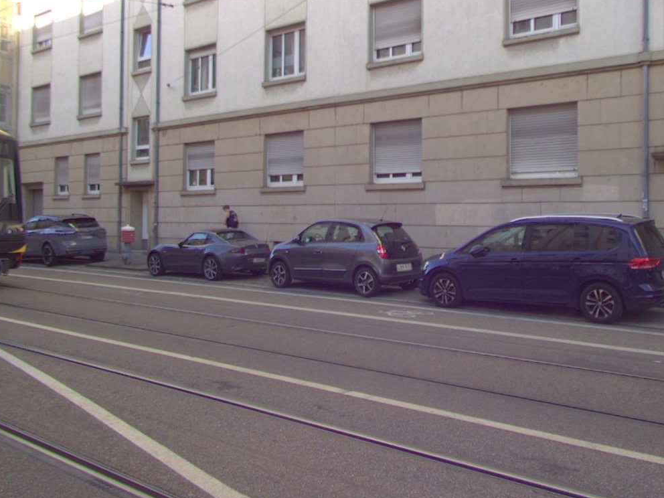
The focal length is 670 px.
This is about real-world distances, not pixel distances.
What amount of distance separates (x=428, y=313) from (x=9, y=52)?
2875 cm

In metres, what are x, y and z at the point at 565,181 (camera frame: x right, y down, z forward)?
(5.15, -1.44, 14.36)

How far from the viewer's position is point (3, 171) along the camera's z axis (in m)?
15.6

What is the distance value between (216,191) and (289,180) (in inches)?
111

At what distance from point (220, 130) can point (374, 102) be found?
6479 mm

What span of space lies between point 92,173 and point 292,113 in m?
11.7

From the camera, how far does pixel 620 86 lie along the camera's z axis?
1356 centimetres

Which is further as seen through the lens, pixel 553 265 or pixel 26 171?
pixel 26 171

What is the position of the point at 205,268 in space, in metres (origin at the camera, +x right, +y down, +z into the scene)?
(-3.10, 0.44, 16.82)

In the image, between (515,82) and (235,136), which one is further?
(235,136)

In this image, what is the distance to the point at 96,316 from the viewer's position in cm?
1046

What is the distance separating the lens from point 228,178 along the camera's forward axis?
2193 centimetres

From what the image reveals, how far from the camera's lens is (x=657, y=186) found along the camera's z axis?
13189 millimetres

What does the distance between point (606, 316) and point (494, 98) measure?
275 inches

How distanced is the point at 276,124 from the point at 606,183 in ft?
33.5

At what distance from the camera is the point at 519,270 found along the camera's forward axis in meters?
11.0

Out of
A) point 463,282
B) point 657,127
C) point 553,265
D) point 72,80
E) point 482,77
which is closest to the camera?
point 553,265

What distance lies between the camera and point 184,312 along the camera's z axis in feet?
35.7

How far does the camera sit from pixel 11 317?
10.3 m

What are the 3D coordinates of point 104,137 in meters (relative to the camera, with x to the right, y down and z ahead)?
(-8.91, -4.29, 26.58)

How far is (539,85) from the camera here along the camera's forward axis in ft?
48.3

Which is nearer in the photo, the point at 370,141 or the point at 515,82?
the point at 515,82

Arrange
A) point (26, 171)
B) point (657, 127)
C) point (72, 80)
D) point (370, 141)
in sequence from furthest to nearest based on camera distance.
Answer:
point (72, 80), point (370, 141), point (26, 171), point (657, 127)
